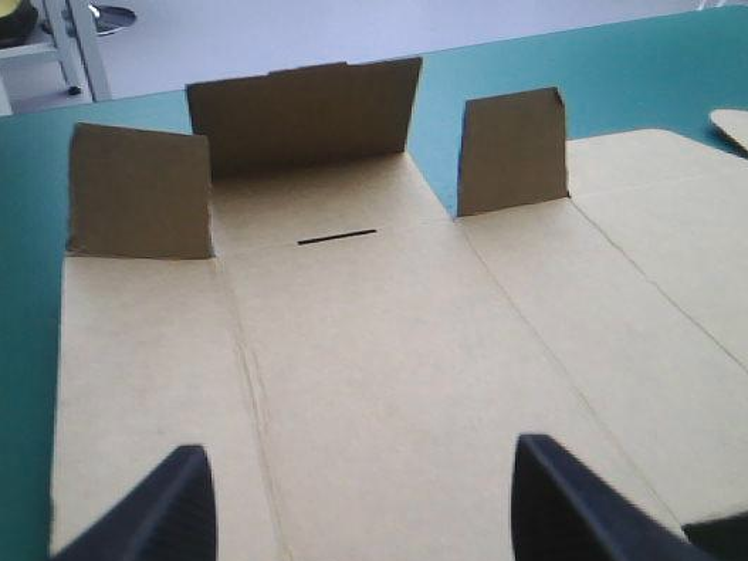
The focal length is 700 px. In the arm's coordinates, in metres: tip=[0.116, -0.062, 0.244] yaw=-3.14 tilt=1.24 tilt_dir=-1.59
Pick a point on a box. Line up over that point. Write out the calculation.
Box: at (391, 327)
Going straight down, the gripper lands: below the picture
Offset right in the picture ≈ 0.031 m
Offset up in the picture ≈ 0.254 m
Picture right, in the arm's axes = (cos(yaw), sin(yaw)) = (cos(-3.14), sin(-3.14)) = (-1.000, -0.002)
Picture up, in the arm's axes = (-sin(yaw), cos(yaw)) = (0.002, -1.000)
Move = offset right × picture right + offset up × picture up = 0.031 × (-1.000, -0.002) + 0.254 × (0.002, -1.000) = (-0.030, -0.254) m
Target = tip + move = (0.116, -0.062) + (-0.030, -0.254) = (0.086, -0.316) m
Distance to move = √((-0.030)² + (-0.254)²) = 0.256 m
Lined up before the move (within 0.02 m)? 0.256 ≥ 0.02, so no
